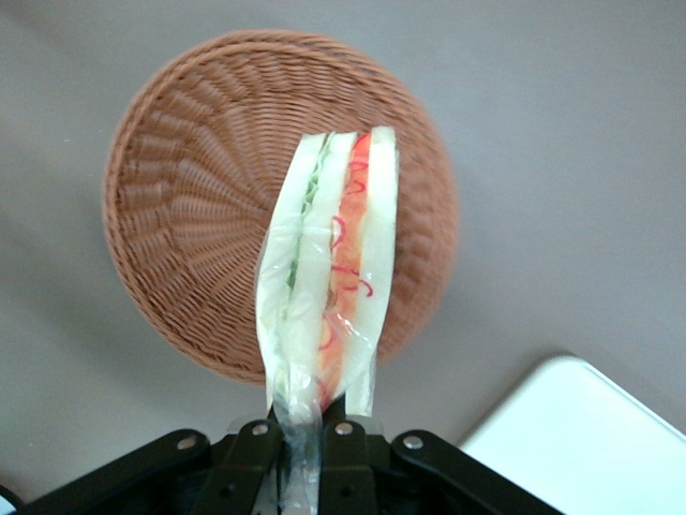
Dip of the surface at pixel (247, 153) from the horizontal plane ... 3°
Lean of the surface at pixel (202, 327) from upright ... 33°
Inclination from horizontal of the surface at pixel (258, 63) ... 58°
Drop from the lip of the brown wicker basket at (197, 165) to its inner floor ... 4.5 centimeters
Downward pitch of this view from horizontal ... 76°
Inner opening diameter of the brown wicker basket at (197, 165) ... 27.0 centimeters
